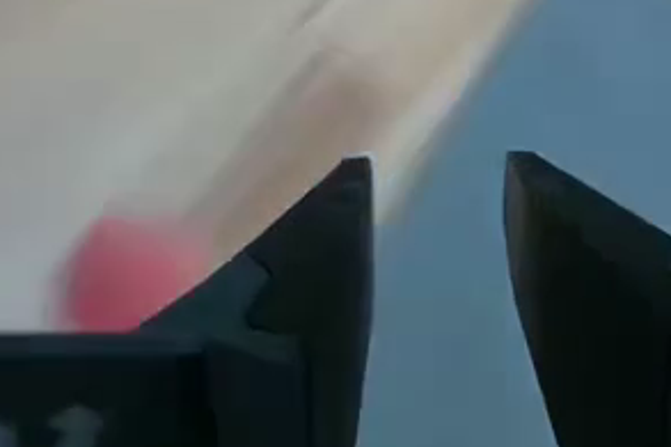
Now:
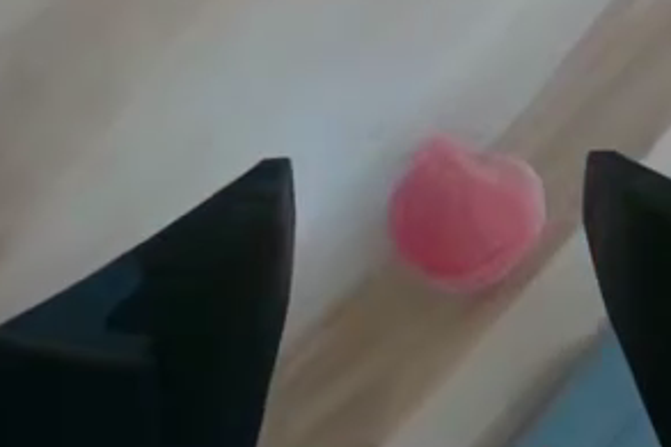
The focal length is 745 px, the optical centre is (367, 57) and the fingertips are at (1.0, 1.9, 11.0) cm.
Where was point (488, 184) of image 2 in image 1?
[159, 259]
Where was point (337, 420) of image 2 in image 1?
out of view
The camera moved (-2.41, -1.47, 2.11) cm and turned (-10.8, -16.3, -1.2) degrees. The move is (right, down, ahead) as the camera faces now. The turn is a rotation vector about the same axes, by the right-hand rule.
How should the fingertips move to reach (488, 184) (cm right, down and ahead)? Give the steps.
Same point in image 1: (159, 259)
Lens distortion: small
Corrected for the turn = (159, 259) rotated by (10.8, 16.3, 1.2) degrees = (377, 107)
Shift in x = 377 - 488 = -111 px
Pixels from centre = 377 - 367 = 10 px
Depth = (focal length * move right - pixels from centre * move ahead) / shift = (745 * (-2.41) - 10 * 2.11) / (-111) = (-1795.45 - 21.1) / (-111) = -1816.55 / (-111) = 16.4 cm
Right of the camera = (x - centre x) * depth / focal length = (488 - 367) * 16.4 / 745 = 2.7 cm
Down from the camera = (y - centre y) * depth / focal length = (184 - 57) * 16.4 / 745 = 2.8 cm
From the fingertips = (right, down, depth) - fingertips = (2.7, 2.8, 16.4) - (1.0, 1.9, 11.0) = (1.7, 0.9, 5.4) cm
Between the fingers? no
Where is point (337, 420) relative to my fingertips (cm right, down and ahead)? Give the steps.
Same point in image 1: out of view, so can't triangulate
Depth by eye: about 15.8 cm
Right of the camera = (x - centre x) * depth / focal length = (337 - 367) * 15.8 / 745 = -0.6 cm
Down from the camera = (y - centre y) * depth / focal length = (420 - 57) * 15.8 / 745 = 7.7 cm
From the fingertips = (right, down, depth) - fingertips = (-0.6, 7.7, 15.8) - (1.0, 1.9, 11.0) = (-1.6, 5.8, 4.8) cm
Between the fingers? no
